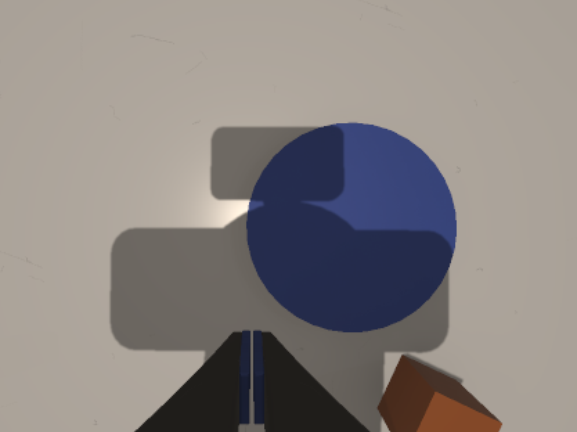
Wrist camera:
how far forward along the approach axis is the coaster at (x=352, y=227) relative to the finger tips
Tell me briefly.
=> Around 0.046 m forward.
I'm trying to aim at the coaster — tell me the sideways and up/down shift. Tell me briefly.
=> Just 0.044 m right and 0.030 m up.
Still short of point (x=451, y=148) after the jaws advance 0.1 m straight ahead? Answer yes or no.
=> no
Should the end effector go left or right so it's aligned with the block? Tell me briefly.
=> My answer: right.
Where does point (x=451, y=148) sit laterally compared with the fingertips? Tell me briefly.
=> 0.091 m right, approximately.
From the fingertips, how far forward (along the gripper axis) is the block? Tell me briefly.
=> Estimated 0.020 m.
